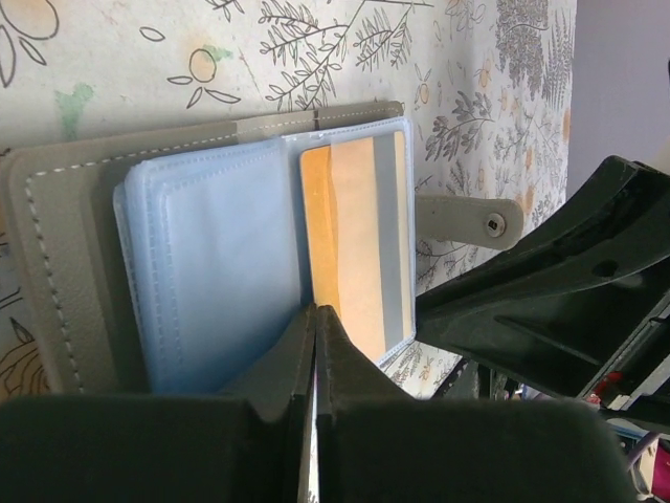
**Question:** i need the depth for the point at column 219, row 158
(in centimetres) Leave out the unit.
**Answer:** 9.9

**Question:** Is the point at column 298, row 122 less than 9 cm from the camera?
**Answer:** no

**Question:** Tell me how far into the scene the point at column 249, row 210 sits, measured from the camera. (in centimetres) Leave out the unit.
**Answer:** 11.0

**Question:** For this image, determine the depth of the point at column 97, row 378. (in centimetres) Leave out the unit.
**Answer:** 8.7

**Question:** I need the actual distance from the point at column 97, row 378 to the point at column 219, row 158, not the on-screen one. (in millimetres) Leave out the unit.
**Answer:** 52

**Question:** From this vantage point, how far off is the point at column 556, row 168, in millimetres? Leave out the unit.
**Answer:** 500

